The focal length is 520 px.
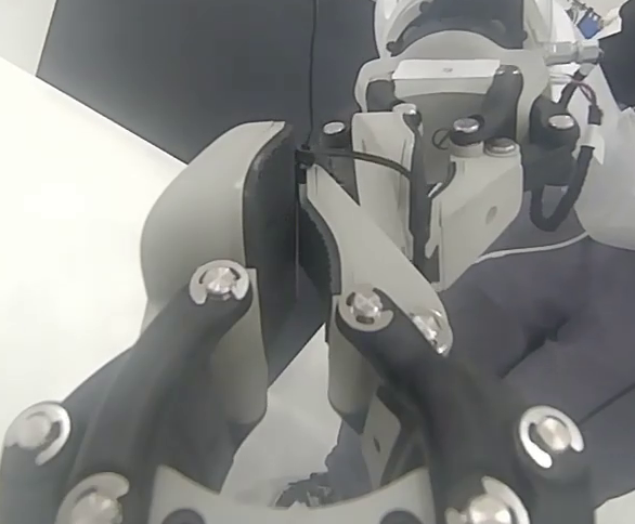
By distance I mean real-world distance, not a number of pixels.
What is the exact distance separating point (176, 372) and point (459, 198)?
94 millimetres

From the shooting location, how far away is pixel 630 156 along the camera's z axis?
1.445 ft

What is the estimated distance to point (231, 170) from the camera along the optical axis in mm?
108

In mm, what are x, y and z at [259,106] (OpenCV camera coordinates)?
(-97, -261, 848)

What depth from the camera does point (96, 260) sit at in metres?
0.482

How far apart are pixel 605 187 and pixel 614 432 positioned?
290 millimetres

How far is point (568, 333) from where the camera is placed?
0.600 metres

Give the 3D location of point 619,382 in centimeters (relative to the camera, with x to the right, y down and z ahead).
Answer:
(31.3, 12.5, 56.4)

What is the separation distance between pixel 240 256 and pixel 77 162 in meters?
0.521

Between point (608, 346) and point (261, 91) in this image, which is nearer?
point (608, 346)

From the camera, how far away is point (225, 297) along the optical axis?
8.9 cm

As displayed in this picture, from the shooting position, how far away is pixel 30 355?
0.396 metres

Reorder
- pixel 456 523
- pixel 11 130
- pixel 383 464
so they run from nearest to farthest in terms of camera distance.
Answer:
pixel 456 523 → pixel 383 464 → pixel 11 130

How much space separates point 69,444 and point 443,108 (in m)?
0.156

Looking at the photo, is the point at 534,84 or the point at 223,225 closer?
the point at 223,225

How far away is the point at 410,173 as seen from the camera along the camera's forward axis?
0.152 metres

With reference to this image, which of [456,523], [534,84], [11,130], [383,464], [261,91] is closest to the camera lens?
[456,523]

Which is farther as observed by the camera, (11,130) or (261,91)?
(261,91)

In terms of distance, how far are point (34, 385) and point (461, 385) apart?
38.7 centimetres

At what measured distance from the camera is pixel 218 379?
0.296 ft

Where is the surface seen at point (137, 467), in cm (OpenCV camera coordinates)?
(-2.3, 2.6, 6.9)

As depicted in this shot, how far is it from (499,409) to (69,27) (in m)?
0.950

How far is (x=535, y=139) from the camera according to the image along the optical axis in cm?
16.8
